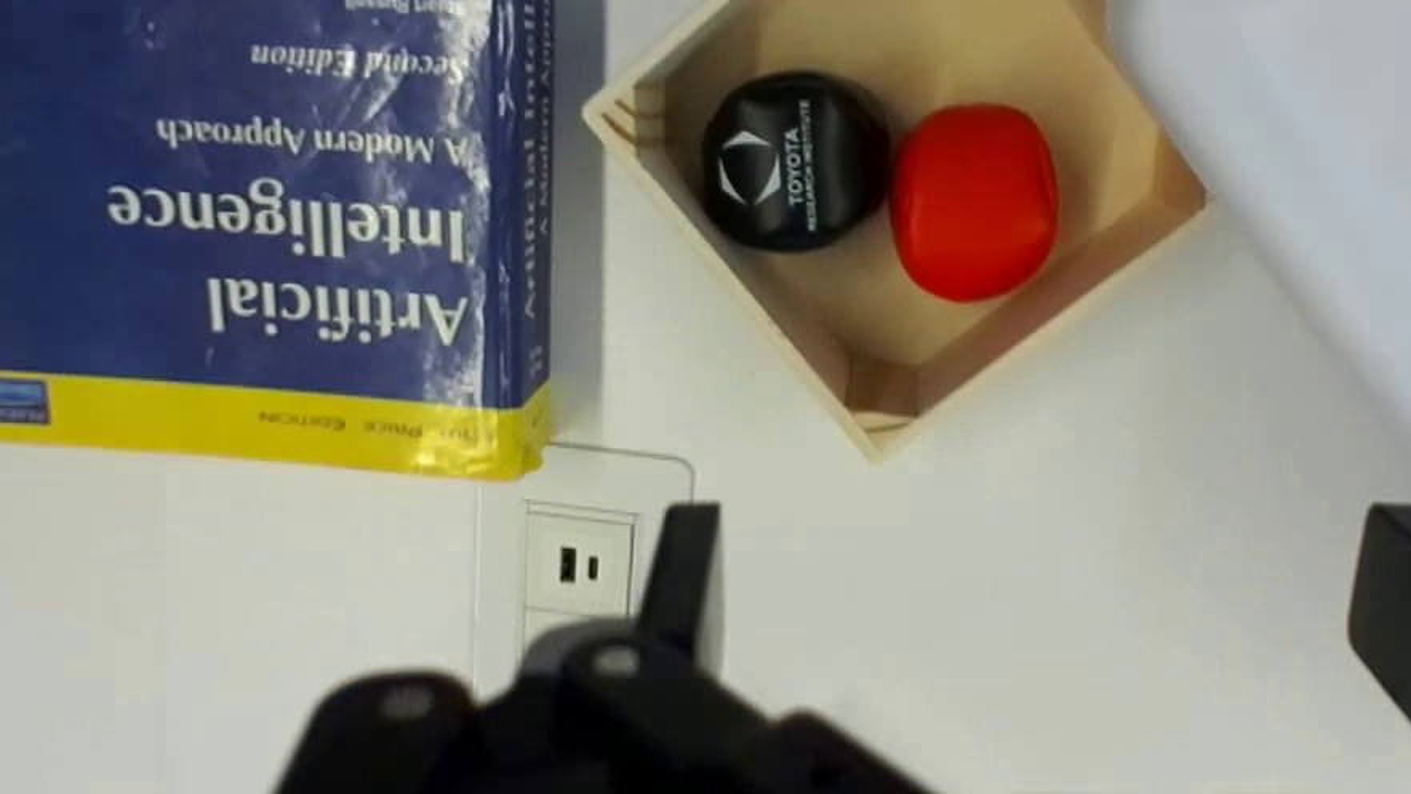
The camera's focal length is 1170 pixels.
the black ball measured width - 5.1 centimetres
